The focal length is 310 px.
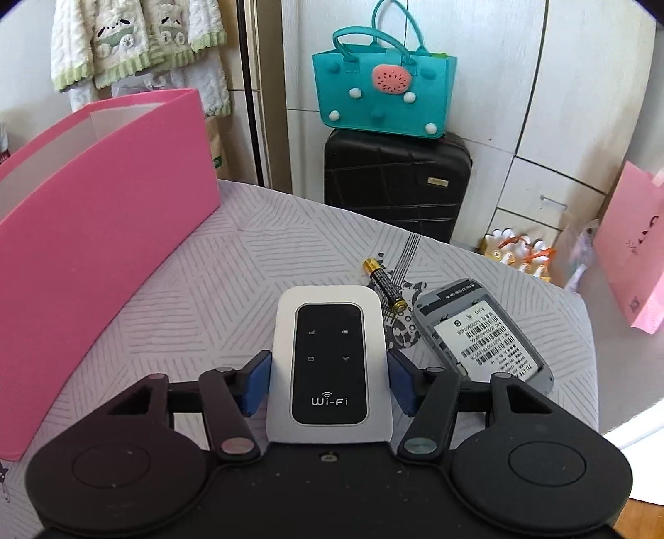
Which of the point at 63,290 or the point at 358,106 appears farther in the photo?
the point at 358,106

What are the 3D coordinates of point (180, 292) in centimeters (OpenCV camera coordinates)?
(-10.2, 0.4, 19.8)

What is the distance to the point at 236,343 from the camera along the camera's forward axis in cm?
17.5

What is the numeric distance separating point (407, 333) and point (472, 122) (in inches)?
30.99

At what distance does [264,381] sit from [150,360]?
0.321 feet

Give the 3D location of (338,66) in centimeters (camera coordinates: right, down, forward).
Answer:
(2.4, -48.7, 55.3)

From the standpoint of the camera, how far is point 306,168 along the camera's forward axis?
1017mm

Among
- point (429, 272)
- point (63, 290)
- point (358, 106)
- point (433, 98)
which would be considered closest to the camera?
point (63, 290)

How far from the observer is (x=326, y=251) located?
0.22 metres

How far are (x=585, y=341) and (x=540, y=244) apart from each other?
856 mm

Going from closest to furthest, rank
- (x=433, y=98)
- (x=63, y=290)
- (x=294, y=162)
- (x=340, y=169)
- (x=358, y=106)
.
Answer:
(x=63, y=290) → (x=433, y=98) → (x=358, y=106) → (x=340, y=169) → (x=294, y=162)

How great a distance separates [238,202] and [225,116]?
103.6 cm

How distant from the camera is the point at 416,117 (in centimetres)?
59.8

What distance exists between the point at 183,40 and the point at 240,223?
3.077 feet

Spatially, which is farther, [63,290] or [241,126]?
[241,126]

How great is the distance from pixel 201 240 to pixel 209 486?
0.707 feet

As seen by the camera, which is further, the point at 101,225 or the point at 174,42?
the point at 174,42

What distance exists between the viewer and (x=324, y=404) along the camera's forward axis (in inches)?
4.50

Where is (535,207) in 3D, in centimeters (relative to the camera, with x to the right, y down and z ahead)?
(65.2, -25.1, 78.5)

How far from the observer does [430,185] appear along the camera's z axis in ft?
2.18

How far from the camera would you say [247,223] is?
0.795ft

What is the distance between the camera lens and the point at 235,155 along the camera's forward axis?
1193 mm

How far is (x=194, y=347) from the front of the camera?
0.17 meters
